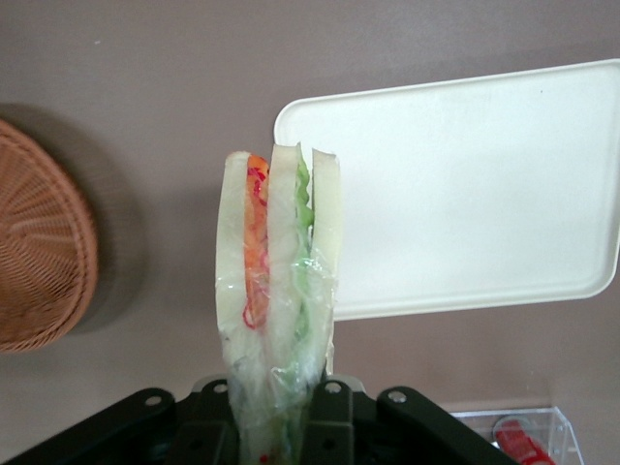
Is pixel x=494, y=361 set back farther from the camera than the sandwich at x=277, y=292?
yes

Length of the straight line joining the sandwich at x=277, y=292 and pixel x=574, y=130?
About 41.6 cm, straight-line.

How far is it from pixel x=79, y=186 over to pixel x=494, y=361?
Roughly 56.9 cm.

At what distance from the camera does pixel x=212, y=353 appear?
The camera is 51.2 cm from pixel x=212, y=353.

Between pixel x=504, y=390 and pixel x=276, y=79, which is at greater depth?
I think pixel x=504, y=390.

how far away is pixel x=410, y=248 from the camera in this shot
About 45.0 cm from the camera.

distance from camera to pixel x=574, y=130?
The camera is 40.0 cm from pixel x=574, y=130.

